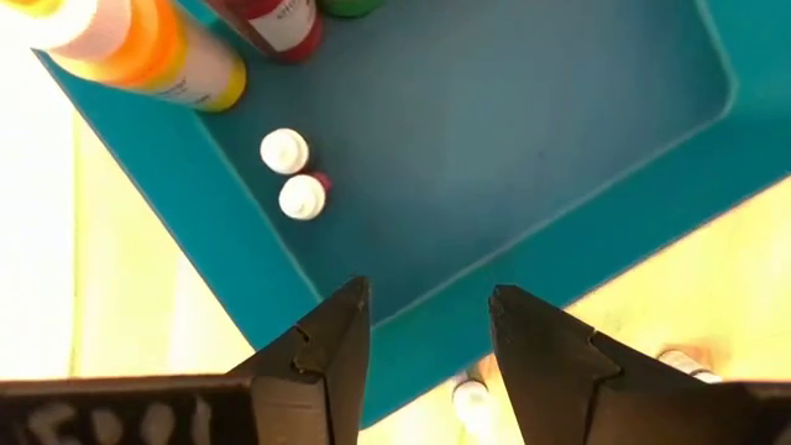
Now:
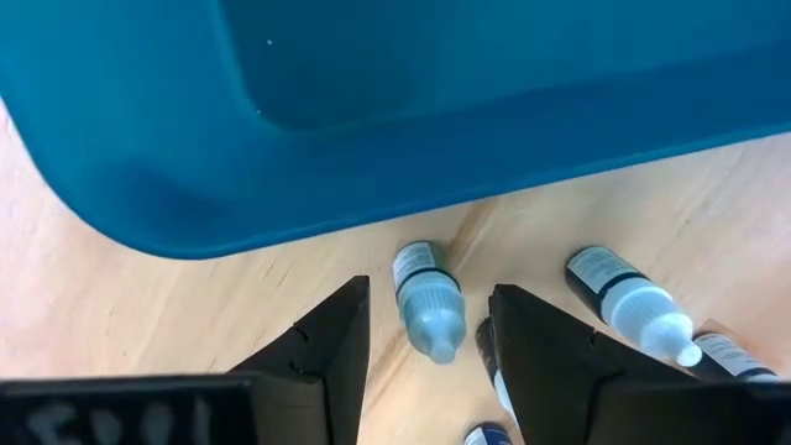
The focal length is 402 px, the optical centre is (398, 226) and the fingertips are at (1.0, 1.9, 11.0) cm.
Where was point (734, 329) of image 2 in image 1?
[689, 345]
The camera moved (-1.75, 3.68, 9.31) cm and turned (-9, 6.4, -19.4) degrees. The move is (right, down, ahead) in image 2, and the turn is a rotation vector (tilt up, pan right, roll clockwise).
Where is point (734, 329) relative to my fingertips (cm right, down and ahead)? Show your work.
Match in image 1: (689, 345)
Lens distortion: small
Without the rotation = (689, 345) rotated by (9, -6.4, 19.4) degrees = (576, 347)
Shift in x = 576 − 734 = -158 px
Pixels from centre = 576 − 398 = 178 px
Depth = (focal length × move right − pixels from centre × move ahead) / shift = (402 × (-1.75) − 178 × 9.31) / (-158) = (-703.5 − 1657.18) / (-158) = -2360.68 / (-158) = 14.9 cm
Right of the camera ≈ 12.7 cm
Down from the camera ≈ 3.9 cm
From the fingertips = (right, down, depth) − fingertips = (12.7, 3.9, 14.9) − (1.0, 1.9, 11.0) = (11.7, 2.0, 3.9) cm
Between the fingers? no
